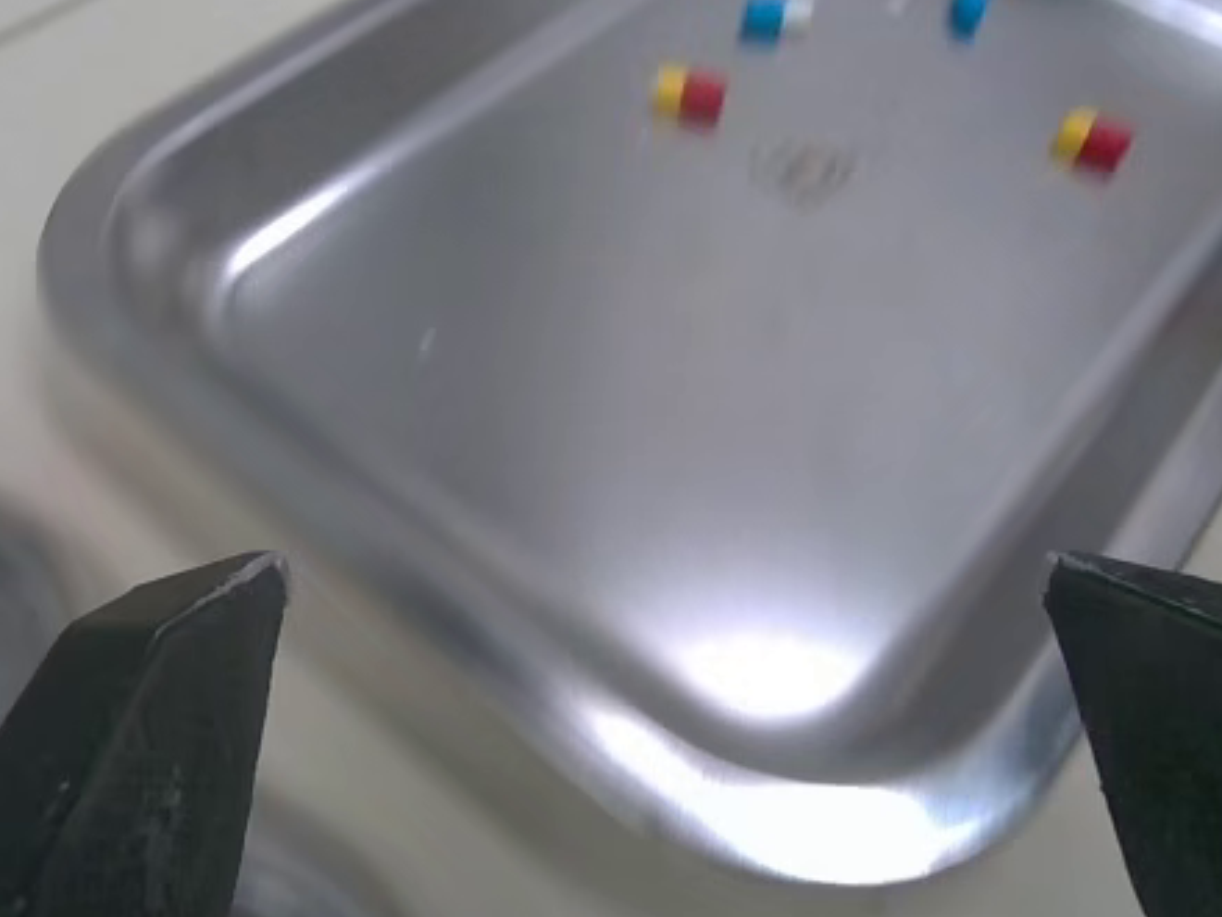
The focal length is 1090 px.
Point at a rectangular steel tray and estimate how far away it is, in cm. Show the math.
Position in the image: (715, 434)
Edge pixels: (358, 0), (1210, 513)
Size in the image = √((1210 - 358)² + (513 - 0)²) = 995 px
Actual size ≈ 20.0 cm
Distance = focal length · actual size / size in the image = 1090 · 20.0 / 995 = 21.9 cm
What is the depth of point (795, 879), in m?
0.138
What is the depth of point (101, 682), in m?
0.069
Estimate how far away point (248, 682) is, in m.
0.091
